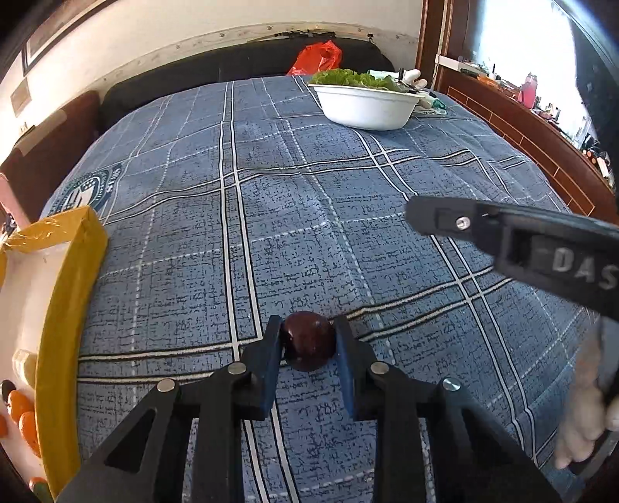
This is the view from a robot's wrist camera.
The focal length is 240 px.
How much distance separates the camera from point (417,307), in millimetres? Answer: I'd estimate 134 millimetres.
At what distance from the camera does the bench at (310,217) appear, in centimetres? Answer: I'd estimate 17.6 centimetres.
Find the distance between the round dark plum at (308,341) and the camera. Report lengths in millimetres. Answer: Roughly 103 millimetres from the viewpoint.
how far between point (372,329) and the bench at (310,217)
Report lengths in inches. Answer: Around 3.7 inches.
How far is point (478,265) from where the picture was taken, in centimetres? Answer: Depth: 15.3 centimetres.
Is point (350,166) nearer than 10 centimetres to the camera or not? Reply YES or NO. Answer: NO
